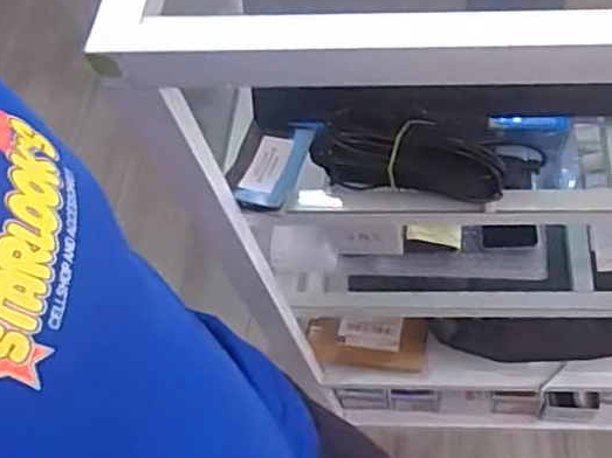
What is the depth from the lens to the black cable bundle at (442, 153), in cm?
67.1
